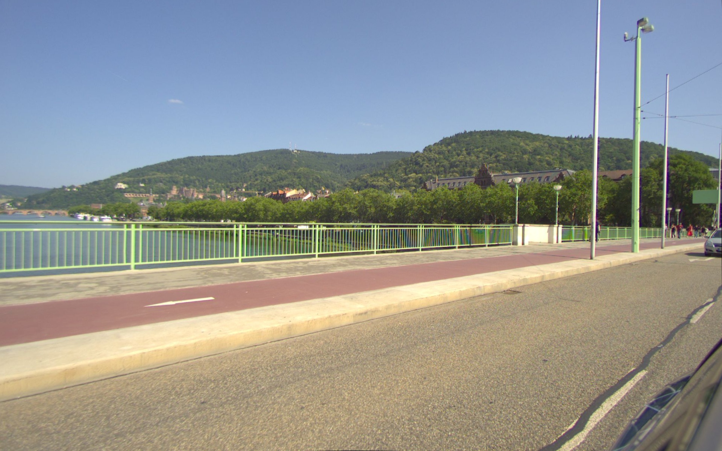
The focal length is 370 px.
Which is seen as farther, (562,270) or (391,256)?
(391,256)

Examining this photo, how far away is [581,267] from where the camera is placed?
457 inches

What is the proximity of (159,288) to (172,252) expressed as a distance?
2.54m

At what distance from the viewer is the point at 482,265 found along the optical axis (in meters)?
10.7

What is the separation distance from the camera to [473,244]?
17.1 meters

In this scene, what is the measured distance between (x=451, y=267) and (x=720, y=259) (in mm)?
15272

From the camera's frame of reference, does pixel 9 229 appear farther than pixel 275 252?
No

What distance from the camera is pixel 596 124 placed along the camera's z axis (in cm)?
1401

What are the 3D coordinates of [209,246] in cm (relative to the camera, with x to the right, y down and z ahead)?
(-363, 60, 923)

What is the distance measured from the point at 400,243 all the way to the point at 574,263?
5.75 metres

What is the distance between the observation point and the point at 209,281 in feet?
23.8

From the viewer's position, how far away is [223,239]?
959 cm

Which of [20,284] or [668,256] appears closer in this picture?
[20,284]

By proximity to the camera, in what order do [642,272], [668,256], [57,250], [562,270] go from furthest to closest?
[668,256]
[642,272]
[562,270]
[57,250]

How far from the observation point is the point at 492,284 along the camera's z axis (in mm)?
8131

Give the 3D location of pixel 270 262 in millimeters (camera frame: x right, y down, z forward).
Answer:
(-2346, 1087, 10173)

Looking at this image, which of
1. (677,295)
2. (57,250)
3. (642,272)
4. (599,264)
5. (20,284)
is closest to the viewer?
(20,284)

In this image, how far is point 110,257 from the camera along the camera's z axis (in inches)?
314

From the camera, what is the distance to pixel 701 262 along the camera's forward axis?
1522cm

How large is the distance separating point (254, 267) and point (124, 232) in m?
2.90

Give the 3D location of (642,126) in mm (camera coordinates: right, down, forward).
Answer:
(13750, -4382, 17898)

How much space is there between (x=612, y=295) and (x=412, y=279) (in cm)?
416

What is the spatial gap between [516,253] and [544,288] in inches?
268
